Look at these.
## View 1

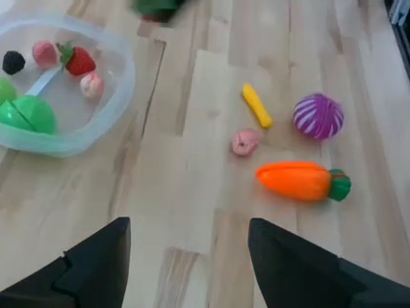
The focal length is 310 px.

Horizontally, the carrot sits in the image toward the right.
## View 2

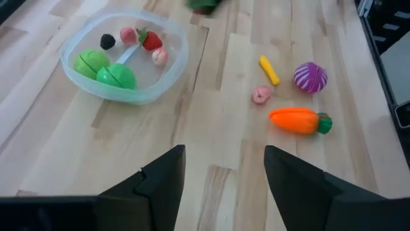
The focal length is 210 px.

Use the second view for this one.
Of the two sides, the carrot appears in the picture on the right.
